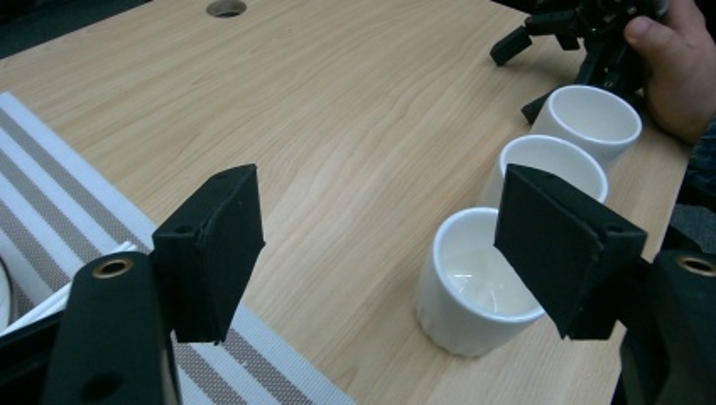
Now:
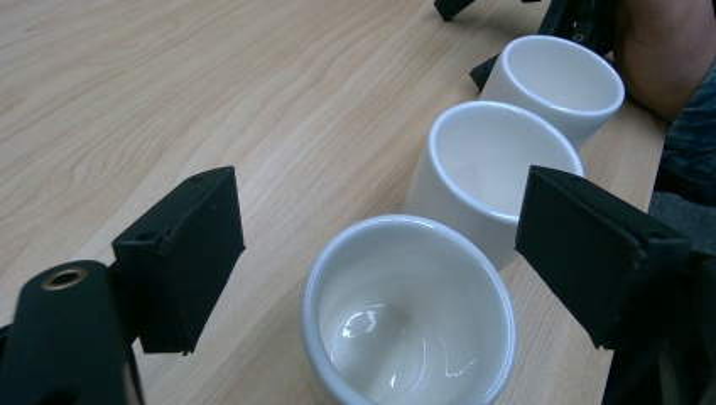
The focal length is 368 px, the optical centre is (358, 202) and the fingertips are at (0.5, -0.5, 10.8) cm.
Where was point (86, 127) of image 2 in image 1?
[244, 151]
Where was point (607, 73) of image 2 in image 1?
[628, 112]
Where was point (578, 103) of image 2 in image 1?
[605, 135]
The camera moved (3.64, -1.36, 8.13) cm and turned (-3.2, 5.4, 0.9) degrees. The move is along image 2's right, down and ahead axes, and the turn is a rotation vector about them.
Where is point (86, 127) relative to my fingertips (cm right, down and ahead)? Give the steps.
Match in image 1: (244, 151)
Lens distortion: small
Without the rotation = (244, 151) rotated by (3.2, -5.4, -0.9) degrees = (202, 130)
Parallax in x = 202 − 86 = 116 px
Pixels from centre = 202 − 358 = -156 px
Depth = (focal length × move right − pixels from centre × move ahead) ÷ parallax = (368 × 3.64 − (-156) × 8.13) ÷ 116 = (1339.52 − (-1268.28)) ÷ 116 = 2607.8 ÷ 116 = 22.5 cm
Right of the camera ≈ -16.8 cm
Down from the camera ≈ -4.7 cm
From the fingertips = (right, down, depth) − fingertips = (-16.8, -4.7, 22.5) − (0.5, -0.5, 10.8) = (-17.3, -4.2, 11.7) cm
If I closed now, would that point be between the fingertips? no
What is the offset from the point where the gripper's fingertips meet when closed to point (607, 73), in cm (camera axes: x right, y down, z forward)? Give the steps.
Match in image 1: (628, 112)
Lens distortion: small, but the point shifts too little to triangulate reliably
Estimated depth ≈ 18.5 cm
Right of the camera ≈ 12.7 cm
Down from the camera ≈ -6.6 cm
From the fingertips = (right, down, depth) − fingertips = (12.7, -6.6, 18.5) − (0.5, -0.5, 10.8) = (12.2, -6.1, 7.7) cm
If I closed now, would that point be between the fingertips? no
